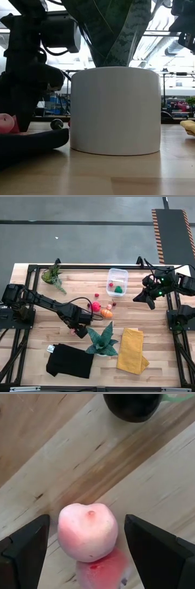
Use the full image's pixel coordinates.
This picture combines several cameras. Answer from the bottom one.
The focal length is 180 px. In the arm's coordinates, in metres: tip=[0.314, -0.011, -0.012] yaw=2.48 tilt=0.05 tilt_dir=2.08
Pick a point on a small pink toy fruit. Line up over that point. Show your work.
Small pink toy fruit: pixel (88, 531)
Where the gripper would land: (90, 523)
Error right in the image ≈ -0.004 m
Error up in the image ≈ 0.011 m (as if seen from straight overhead; perspective puts the point's pixel below the landing spot)
Image right, in the arm's axes = (cos(yaw), sin(yaw)) = (cos(2.48), sin(2.48)) = (-0.789, 0.614)
Image up, in the arm's axes = (-sin(yaw), cos(yaw)) = (-0.614, -0.789)
Move = error right × image right + error up × image up = -0.004 × (-0.789, 0.614) + 0.011 × (-0.614, -0.789) = (-0.004, -0.011) m
New position = tip + move = (0.314, -0.011) + (-0.004, -0.011) = (0.310, -0.022) m
Distance to move = √((-0.004)² + (-0.011)²) = 0.012 m
Lined up already (within 0.02 m)? 0.012 < 0.02, so yes
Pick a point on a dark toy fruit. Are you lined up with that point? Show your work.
Dark toy fruit: pixel (133, 404)
Where the gripper would land: (90, 523)
Error right in the image ≈ 0.014 m
Error up in the image ≈ 0.065 m
Image right, in the arm's axes = (cos(yaw), sin(yaw)) = (cos(2.48), sin(2.48)) = (-0.789, 0.614)
Image up, in the arm's axes = (-sin(yaw), cos(yaw)) = (-0.614, -0.789)
Move = error right × image right + error up × image up = 0.014 × (-0.789, 0.614) + 0.065 × (-0.614, -0.789) = (-0.051, -0.043) m
New position = tip + move = (0.314, -0.011) + (-0.051, -0.043) = (0.263, -0.054) m
Distance to move = √((-0.051)² + (-0.043)²) = 0.067 m
Lined up (within 0.02 m)? 0.067 ≥ 0.02, so no
